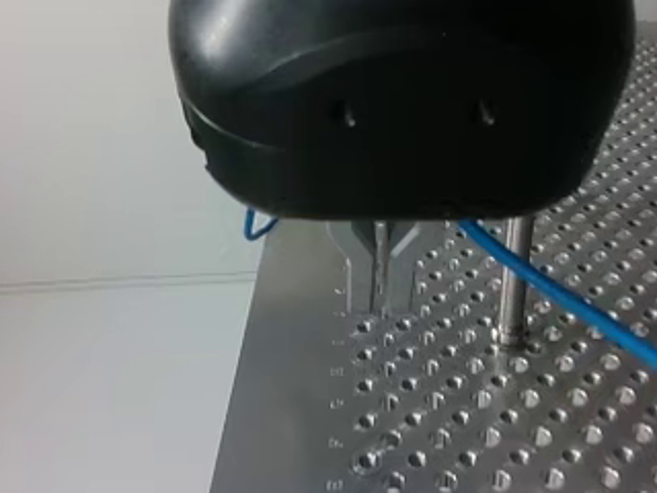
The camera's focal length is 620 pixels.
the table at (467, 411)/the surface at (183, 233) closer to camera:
the table at (467, 411)
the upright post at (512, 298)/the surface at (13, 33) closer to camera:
the upright post at (512, 298)
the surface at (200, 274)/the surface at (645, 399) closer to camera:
the surface at (645, 399)
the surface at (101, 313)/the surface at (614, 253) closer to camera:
the surface at (614, 253)
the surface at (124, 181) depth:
1330 millimeters
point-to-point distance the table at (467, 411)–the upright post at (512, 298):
56 millimeters
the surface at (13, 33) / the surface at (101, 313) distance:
617 millimeters
